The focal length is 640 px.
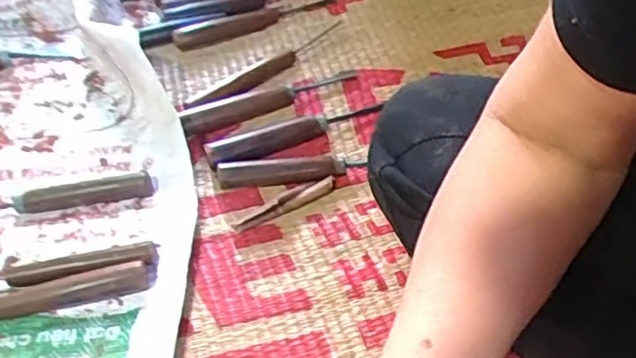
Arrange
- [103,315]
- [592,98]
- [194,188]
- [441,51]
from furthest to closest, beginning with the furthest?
[441,51] → [194,188] → [103,315] → [592,98]

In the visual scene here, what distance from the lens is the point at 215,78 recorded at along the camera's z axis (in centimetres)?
59.8

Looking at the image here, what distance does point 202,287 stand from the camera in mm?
466

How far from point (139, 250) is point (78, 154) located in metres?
0.12

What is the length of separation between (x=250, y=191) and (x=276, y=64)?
0.15m

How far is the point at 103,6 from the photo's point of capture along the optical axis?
0.63m

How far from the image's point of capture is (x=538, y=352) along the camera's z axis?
381mm

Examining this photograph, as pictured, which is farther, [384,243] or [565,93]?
[384,243]

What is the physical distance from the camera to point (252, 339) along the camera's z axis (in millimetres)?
443

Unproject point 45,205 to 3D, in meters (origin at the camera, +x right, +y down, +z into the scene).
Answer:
(-0.214, 0.021, 0.499)

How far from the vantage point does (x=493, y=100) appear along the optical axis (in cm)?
34.3

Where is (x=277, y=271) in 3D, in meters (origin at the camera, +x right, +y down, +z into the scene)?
(-0.031, 0.069, 0.475)

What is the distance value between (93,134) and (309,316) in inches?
9.86

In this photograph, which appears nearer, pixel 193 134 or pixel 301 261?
pixel 301 261

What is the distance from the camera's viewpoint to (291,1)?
668 millimetres

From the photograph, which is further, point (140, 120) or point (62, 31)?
point (62, 31)

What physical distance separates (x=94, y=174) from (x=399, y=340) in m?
0.32

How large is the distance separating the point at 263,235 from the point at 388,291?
105mm

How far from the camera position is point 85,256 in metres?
0.46

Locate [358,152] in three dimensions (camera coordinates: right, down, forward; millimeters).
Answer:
(35, -23, 553)

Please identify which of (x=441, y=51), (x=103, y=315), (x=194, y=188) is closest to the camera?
(x=103, y=315)

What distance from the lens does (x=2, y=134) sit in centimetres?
54.9

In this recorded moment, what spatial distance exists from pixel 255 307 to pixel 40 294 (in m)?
0.15
